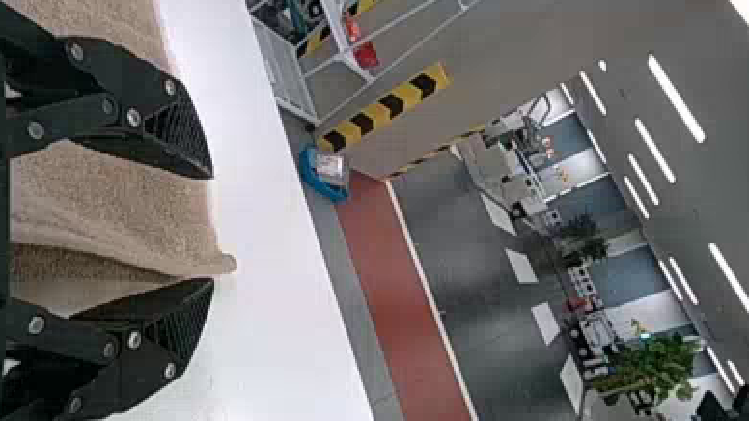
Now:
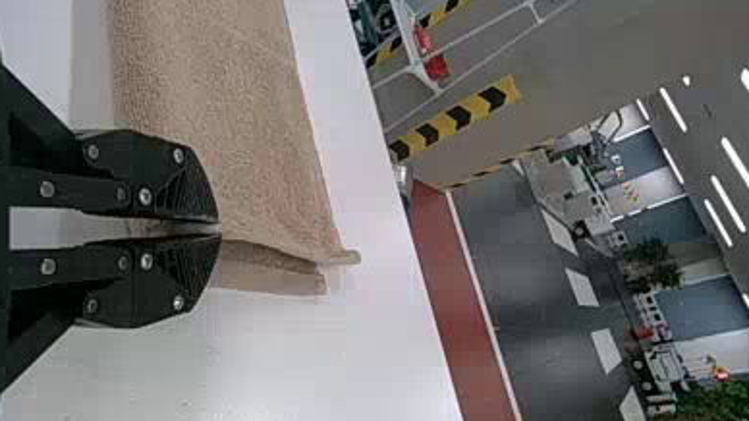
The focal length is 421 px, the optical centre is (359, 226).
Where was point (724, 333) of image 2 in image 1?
[646, 297]
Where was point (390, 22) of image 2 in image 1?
[319, 10]
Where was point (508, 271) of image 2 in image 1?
[451, 255]
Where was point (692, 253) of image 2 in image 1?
[616, 227]
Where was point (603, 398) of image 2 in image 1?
[545, 368]
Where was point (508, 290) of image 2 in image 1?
[452, 274]
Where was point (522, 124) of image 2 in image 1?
[454, 111]
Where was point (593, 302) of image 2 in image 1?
[532, 278]
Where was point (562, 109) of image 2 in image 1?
[491, 94]
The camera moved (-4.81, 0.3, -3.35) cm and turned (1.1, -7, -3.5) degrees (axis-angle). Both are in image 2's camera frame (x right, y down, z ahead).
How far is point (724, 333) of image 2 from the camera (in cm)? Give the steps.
In image 1: (646, 297)
Lens distortion: small
With the camera's turn undone = (646, 297) rotated by (-1.1, 7, 3.5) degrees = (724, 334)
Parallax in y = 334 - 333 = 1 px, too small to triangulate
Depth by eye ≈ 1004.3 cm
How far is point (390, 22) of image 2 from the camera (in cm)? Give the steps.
In image 1: (319, 10)
Lens distortion: small
With the camera's turn undone = (319, 10) rotated by (-1.1, 7, 3.5) degrees = (384, 20)
Parallax in x = 384 - 390 = -6 px, too small to triangulate
Depth by eye ≈ 256.4 cm
